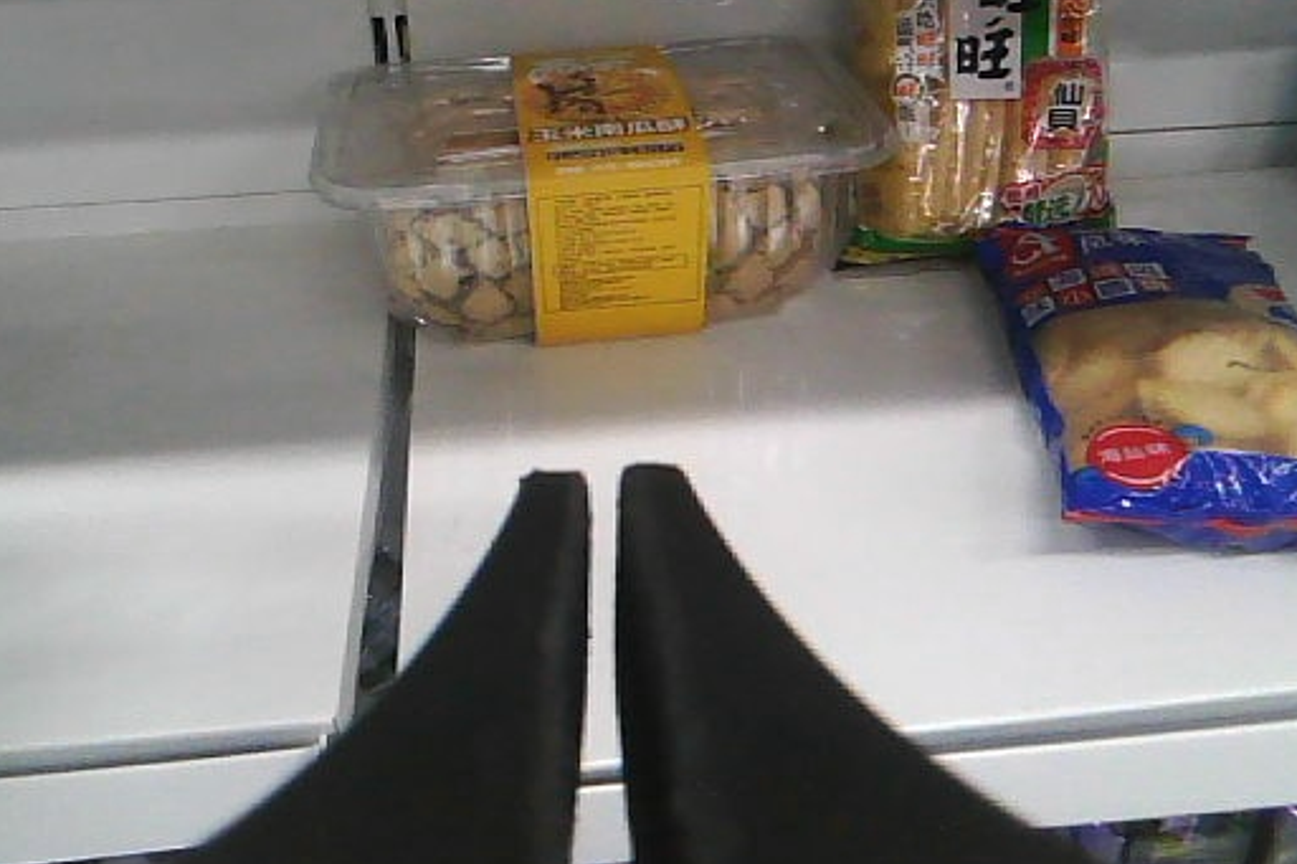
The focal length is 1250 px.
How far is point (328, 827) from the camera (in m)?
0.064
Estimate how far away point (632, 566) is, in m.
0.097
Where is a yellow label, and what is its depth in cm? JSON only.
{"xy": [621, 181], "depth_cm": 48.8}
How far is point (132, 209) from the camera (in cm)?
65.6
